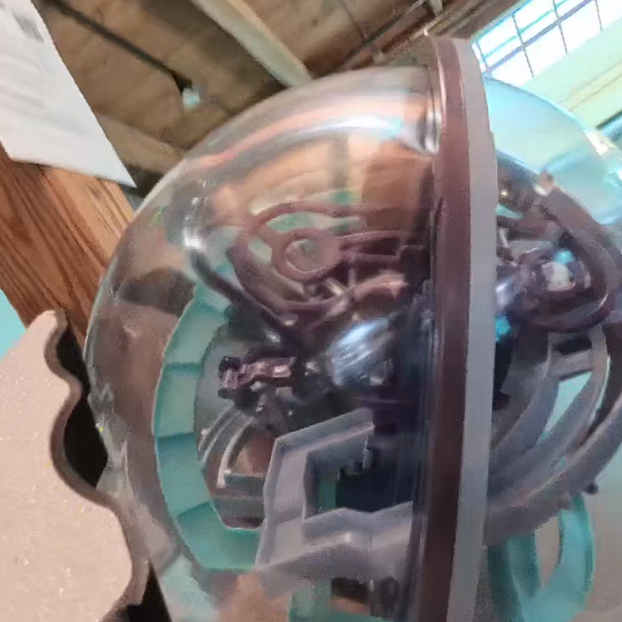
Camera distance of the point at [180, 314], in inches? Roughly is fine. The point at [180, 314] appears at a camera distance of 5 inches.
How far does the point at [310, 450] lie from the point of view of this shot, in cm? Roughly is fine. In this image, the depth of the point at [310, 450] is roughly 11 centimetres.
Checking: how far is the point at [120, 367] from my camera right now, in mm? Relative to the camera, the point at [120, 367] sits at a depth of 124 millimetres.
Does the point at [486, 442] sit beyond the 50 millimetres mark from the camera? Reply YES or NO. YES
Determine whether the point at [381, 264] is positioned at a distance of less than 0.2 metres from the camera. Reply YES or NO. YES
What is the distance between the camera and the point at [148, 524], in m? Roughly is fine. Measured from the camera, the point at [148, 524] is 0.12 metres away.
